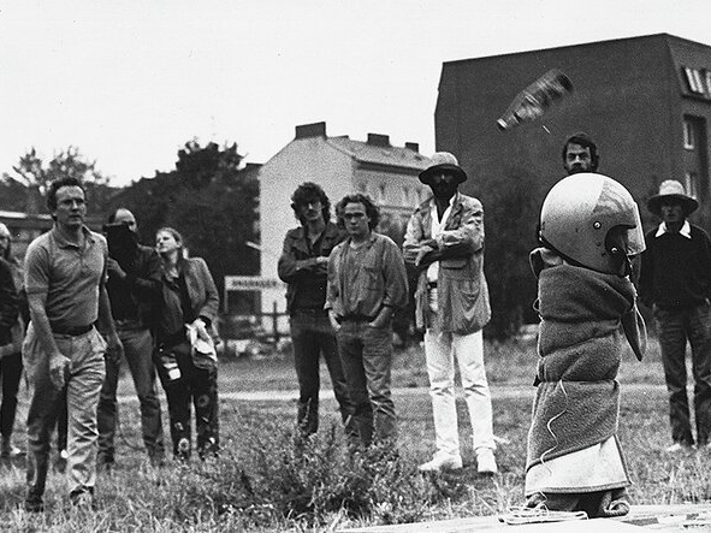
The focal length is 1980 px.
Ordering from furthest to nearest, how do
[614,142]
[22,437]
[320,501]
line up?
[614,142] → [22,437] → [320,501]

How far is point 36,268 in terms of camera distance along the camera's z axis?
11.8 metres

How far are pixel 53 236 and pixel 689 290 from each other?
5.00 meters

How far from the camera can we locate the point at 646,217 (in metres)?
52.7

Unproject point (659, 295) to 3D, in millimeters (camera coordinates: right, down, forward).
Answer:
(2258, 214, 14733)

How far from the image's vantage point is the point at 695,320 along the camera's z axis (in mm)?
14746

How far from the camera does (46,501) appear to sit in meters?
12.2

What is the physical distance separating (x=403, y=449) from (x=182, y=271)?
8.80ft

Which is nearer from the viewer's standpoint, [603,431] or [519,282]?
[603,431]

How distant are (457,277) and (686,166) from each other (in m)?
63.0

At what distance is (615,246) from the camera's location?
260 inches

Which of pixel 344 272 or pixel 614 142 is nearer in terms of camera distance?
pixel 344 272

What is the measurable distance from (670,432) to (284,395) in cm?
1168

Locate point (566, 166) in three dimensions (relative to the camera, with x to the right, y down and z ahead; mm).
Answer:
(1245, -590, 11737)

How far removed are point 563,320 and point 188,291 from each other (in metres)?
9.18

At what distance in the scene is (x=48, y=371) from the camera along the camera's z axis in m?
11.8

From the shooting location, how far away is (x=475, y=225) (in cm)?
1284

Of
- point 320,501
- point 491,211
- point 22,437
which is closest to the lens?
point 320,501

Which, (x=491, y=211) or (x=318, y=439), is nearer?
(x=318, y=439)

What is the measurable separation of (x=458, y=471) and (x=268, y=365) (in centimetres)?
3477

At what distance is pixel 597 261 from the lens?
21.7 feet

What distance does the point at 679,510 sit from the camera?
617 centimetres

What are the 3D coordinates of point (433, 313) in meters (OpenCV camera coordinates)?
(0.51, 0.31, 12.97)
